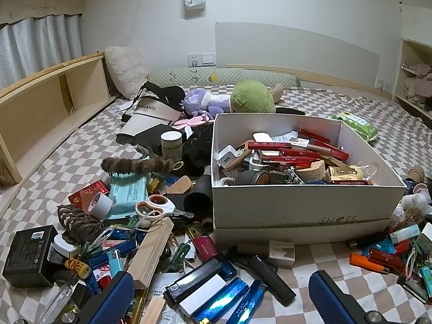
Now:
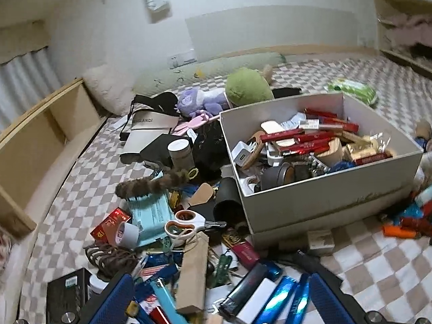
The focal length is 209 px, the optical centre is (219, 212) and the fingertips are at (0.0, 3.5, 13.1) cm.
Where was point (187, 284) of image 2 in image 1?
[140, 260]
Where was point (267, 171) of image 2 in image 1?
[243, 173]
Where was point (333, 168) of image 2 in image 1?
[308, 183]
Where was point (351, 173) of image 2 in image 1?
[324, 189]
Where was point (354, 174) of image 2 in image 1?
[327, 190]
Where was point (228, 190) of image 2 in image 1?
[204, 186]
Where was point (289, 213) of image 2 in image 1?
[254, 215]
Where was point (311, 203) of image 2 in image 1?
[278, 211]
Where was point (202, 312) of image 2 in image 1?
[147, 291]
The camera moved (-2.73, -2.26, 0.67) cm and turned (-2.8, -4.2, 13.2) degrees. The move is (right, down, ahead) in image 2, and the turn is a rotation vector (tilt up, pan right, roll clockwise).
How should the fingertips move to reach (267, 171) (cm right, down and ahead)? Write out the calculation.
In image 1: (243, 173)
Lens distortion: too large to triangulate
Depth by eye ≈ 28.1 cm
Right of the camera ≈ 6.7 cm
Down from the camera ≈ -5.7 cm
From the fingertips = (right, down, depth) − fingertips = (6.7, -5.7, 28.1) − (0.0, 3.5, 13.1) = (6.7, -9.2, 15.0) cm
Between the fingers? no
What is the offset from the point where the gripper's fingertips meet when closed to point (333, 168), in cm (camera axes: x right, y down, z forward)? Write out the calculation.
In image 1: (308, 183)
Lens distortion: too large to triangulate
Depth by eye ≈ 27.1 cm
Right of the camera ≈ 16.8 cm
Down from the camera ≈ -6.6 cm
From the fingertips = (right, down, depth) − fingertips = (16.8, -6.6, 27.1) − (0.0, 3.5, 13.1) = (16.8, -10.1, 14.0) cm
Between the fingers? no
